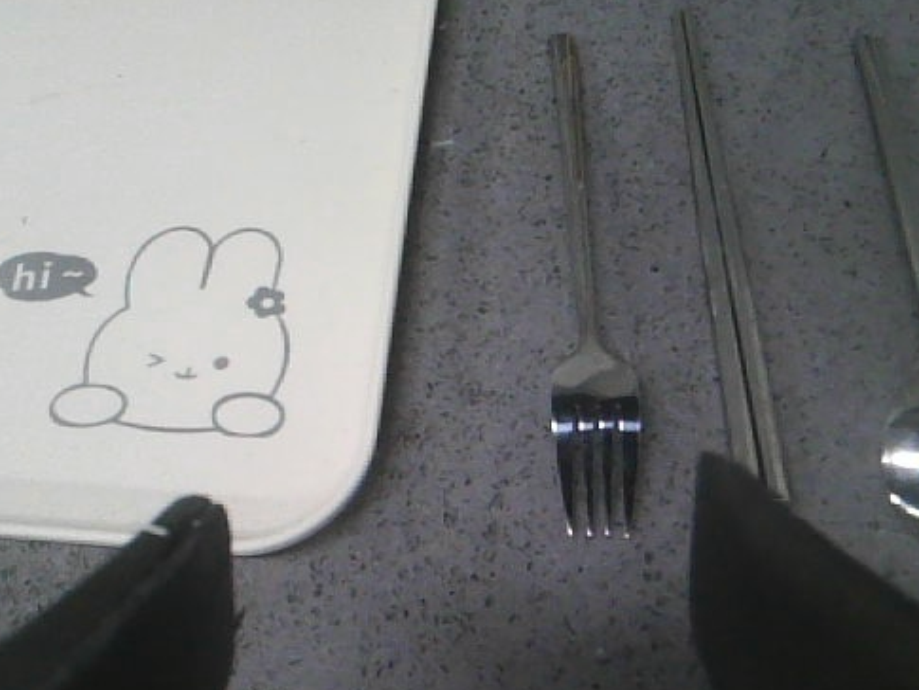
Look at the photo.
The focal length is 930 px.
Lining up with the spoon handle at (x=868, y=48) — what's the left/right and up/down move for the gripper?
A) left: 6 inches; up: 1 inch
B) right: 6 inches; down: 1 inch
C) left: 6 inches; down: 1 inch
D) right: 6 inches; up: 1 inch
D
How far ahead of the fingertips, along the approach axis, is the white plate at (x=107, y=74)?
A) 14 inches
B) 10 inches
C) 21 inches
B
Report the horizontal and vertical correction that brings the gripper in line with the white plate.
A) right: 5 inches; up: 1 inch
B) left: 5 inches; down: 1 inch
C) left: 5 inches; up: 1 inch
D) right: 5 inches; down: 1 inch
C
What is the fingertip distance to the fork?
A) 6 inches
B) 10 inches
A
